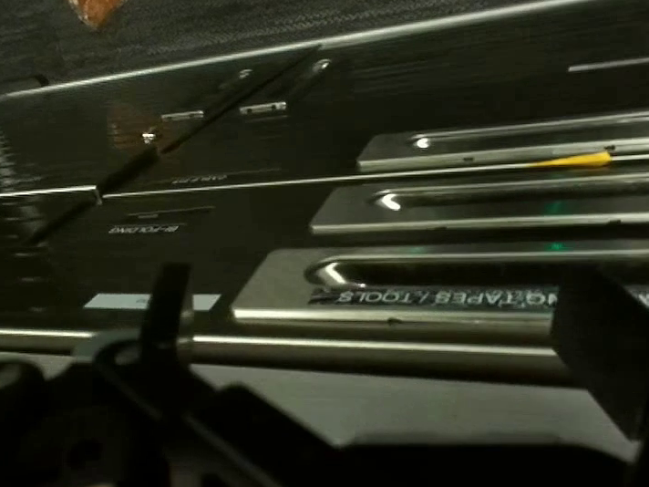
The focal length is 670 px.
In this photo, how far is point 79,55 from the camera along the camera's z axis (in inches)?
46.98

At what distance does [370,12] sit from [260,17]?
0.585 feet

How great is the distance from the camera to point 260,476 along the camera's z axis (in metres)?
0.079

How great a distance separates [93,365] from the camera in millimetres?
106

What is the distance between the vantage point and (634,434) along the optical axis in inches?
5.52

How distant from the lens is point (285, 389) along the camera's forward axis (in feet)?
0.706

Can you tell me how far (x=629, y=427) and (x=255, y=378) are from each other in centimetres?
11.5

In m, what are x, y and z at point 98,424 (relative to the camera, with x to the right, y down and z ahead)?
(-0.038, 0.030, 0.108)

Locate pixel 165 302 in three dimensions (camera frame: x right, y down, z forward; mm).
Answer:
(-32, 12, 132)

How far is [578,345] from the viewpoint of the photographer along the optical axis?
156 millimetres

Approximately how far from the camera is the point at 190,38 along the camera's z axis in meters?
1.122

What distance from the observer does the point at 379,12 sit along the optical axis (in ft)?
3.365

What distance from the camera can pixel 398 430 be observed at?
19.1 cm

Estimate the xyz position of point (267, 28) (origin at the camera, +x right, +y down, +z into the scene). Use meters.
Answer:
(-0.093, -0.345, 1.079)
